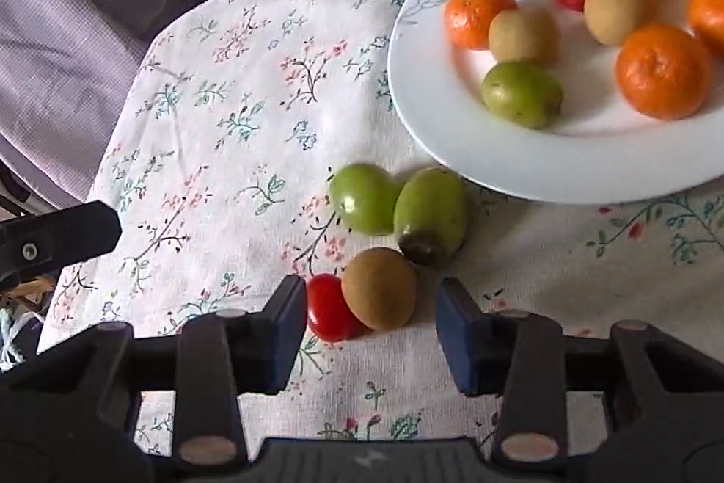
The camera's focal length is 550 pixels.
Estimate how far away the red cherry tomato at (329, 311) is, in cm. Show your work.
True size ~ 2.6 cm
Edges: (312, 276), (343, 339)
Size in the image = sqrt((343 - 312)**2 + (339 - 276)**2) = 70 px
Depth = focal length * true size / size in the image = 550 * 2.6 / 70 = 20.4 cm
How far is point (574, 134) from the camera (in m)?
0.19
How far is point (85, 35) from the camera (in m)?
0.55
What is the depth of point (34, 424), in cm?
5.4
